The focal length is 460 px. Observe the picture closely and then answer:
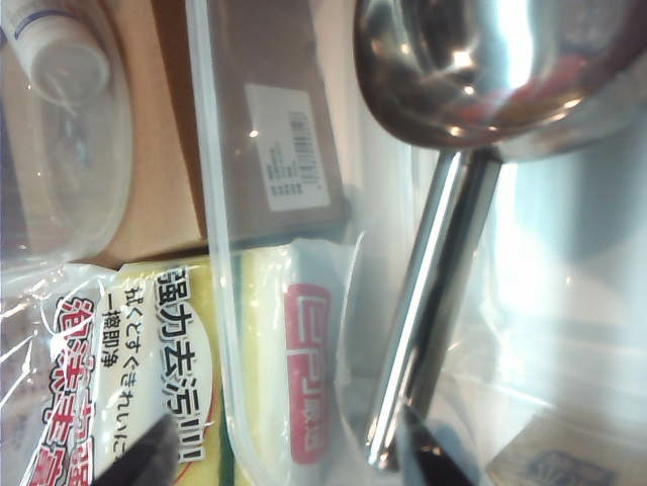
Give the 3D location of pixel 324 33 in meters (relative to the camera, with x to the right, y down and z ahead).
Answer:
(-0.003, -0.102, 0.223)

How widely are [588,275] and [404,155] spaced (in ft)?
0.29

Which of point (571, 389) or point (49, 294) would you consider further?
point (49, 294)

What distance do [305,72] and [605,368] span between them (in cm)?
17.7

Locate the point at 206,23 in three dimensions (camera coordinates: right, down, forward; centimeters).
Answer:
(-3.9, -6.9, 14.3)

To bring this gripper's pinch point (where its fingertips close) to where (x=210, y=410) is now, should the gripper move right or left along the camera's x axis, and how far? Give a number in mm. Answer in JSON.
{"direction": "left", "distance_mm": 37}

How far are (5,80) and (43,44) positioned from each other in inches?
0.89

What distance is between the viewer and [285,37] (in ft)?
0.68

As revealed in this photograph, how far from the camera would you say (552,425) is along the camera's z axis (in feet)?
0.61

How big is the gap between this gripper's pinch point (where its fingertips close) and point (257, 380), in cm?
6.6

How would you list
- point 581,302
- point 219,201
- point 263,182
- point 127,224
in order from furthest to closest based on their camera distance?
point 127,224 > point 263,182 > point 581,302 > point 219,201

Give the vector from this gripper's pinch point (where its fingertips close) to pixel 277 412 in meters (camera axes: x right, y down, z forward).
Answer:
(-0.009, 0.019, 0.058)

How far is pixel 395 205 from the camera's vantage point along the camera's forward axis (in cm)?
21.5

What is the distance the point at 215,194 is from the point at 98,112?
3.36 inches

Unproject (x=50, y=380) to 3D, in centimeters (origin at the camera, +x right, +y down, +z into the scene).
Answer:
(-13.7, 6.6, 22.4)

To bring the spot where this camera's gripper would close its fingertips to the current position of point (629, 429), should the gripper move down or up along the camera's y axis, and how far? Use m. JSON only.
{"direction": "down", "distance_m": 0.025}

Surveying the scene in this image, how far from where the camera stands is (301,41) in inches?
8.45

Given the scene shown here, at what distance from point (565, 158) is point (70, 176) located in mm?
204

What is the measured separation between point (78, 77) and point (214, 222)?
3.73 inches

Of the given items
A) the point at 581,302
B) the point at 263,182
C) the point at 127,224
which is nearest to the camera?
the point at 581,302

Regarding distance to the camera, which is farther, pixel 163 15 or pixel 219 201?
pixel 163 15

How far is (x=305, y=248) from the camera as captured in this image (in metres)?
0.19

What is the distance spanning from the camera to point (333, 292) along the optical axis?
19.5 cm

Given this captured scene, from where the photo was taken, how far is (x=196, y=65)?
0.15 m

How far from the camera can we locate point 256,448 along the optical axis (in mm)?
171

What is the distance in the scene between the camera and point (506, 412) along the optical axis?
0.639ft

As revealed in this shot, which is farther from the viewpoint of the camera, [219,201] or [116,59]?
[116,59]
